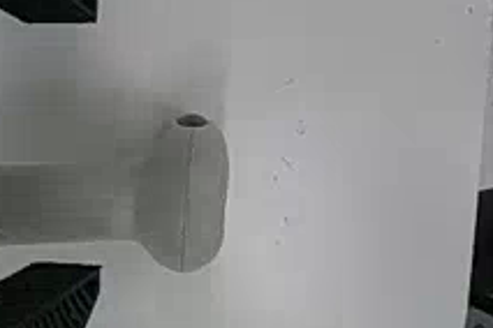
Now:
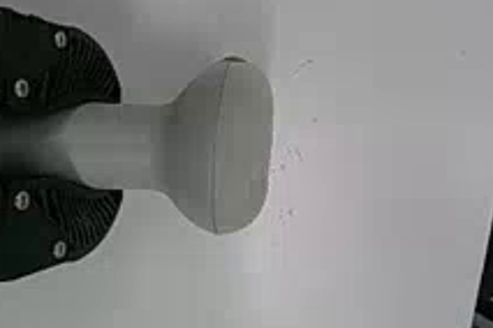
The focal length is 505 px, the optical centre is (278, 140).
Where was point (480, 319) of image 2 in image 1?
[482, 316]
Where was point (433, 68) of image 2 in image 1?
[406, 75]
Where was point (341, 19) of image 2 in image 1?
[317, 39]
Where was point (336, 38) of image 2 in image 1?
[314, 56]
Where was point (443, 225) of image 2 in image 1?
[429, 220]
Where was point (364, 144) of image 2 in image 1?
[348, 150]
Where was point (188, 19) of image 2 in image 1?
[180, 51]
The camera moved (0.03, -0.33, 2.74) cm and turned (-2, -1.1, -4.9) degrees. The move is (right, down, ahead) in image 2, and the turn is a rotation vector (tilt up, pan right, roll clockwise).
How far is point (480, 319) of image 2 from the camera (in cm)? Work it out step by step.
In image 1: (482, 316)
Lens distortion: small
With the camera's turn undone = (482, 316) rotated by (2, 1.1, 4.9) degrees = (476, 315)
Shift in x = 476 - 480 = -4 px, too small to triangulate
Estimated depth ≈ 196.6 cm
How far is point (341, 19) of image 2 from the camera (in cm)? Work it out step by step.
In image 1: (317, 39)
Lens distortion: small
With the camera's turn undone = (317, 39) rotated by (2, 1.1, 4.9) degrees = (336, 25)
Shift in y = 25 - 19 = 6 px, too small to triangulate
Estimated depth ≈ 28.7 cm
